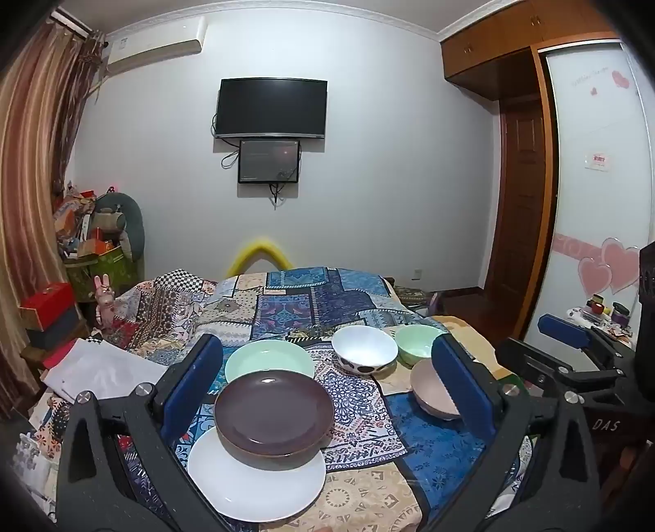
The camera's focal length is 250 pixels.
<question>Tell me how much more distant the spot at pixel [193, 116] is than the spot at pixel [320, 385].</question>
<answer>Something like 3.0 feet.</answer>
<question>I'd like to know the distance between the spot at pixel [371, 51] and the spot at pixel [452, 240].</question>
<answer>Close to 5.7 feet.</answer>
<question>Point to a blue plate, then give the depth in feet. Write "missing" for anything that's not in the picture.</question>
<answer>missing</answer>
